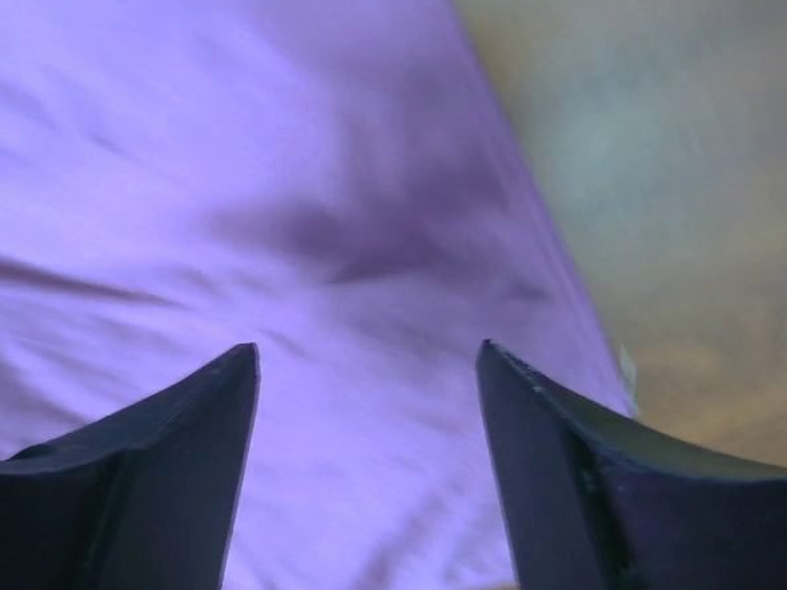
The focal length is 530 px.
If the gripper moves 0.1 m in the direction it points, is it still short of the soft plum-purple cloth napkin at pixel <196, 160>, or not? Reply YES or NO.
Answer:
NO
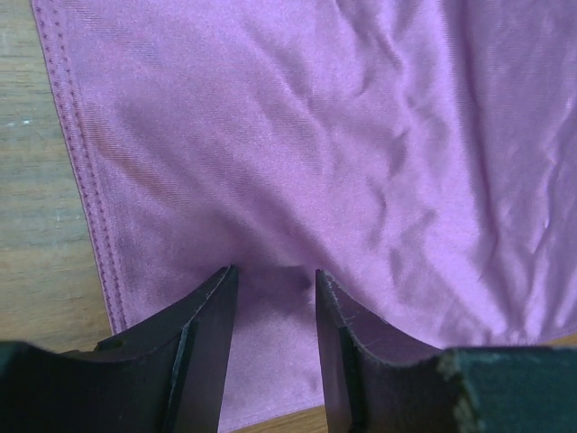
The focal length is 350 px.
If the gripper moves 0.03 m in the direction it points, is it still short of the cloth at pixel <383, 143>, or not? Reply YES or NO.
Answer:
YES
